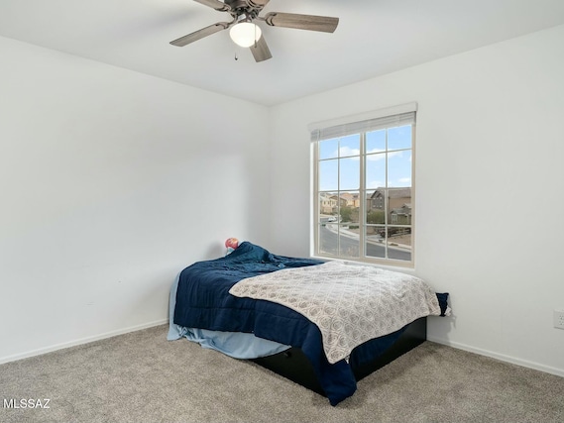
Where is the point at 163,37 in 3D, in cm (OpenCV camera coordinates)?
(-87, -128, 270)

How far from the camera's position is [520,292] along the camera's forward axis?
271cm

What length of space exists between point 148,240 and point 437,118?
9.24ft

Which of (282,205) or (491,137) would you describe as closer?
(491,137)

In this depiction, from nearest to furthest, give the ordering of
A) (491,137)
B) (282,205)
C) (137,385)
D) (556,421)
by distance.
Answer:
(556,421) → (137,385) → (491,137) → (282,205)

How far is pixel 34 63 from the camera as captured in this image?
284 cm

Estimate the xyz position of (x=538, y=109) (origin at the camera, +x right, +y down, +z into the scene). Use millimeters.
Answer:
(1822, -725, 2633)

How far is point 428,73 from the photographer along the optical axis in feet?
10.5

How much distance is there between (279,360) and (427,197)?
6.10 ft

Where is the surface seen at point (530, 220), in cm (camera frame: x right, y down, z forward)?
(179, 6, 266)

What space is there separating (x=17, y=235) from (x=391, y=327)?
2806 millimetres

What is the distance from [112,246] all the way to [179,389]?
151 centimetres

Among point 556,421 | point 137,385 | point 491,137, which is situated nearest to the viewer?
point 556,421

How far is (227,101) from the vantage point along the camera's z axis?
4.17 m

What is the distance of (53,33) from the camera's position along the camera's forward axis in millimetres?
2651

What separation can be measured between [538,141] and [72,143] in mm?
3565

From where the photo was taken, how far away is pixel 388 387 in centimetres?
233

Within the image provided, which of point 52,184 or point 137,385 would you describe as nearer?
point 137,385

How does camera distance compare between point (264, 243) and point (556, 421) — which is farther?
point (264, 243)

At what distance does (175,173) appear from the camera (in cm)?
371

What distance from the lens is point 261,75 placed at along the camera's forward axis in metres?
3.50

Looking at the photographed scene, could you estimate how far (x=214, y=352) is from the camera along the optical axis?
291cm

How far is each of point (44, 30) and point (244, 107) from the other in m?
2.14
